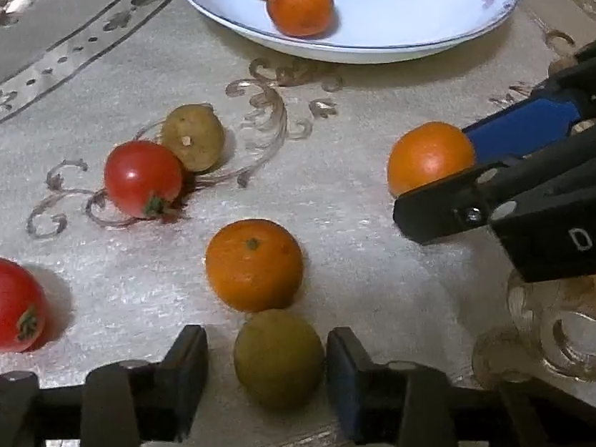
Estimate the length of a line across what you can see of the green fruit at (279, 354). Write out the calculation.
True size ≈ 2.8 cm
Endpoints: (279, 310), (279, 409)
Apparent size = 409 - 310 = 99 px
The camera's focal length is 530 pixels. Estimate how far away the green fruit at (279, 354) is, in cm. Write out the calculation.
Distance from the camera = focal length · true size / apparent size = 530 · 2.8 / 99 = 15.0 cm
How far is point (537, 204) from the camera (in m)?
0.104
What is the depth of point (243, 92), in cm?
23.7
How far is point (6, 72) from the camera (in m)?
0.252
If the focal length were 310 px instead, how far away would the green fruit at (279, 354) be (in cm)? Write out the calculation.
Distance from the camera = focal length · true size / apparent size = 310 · 2.8 / 99 = 8.8 cm
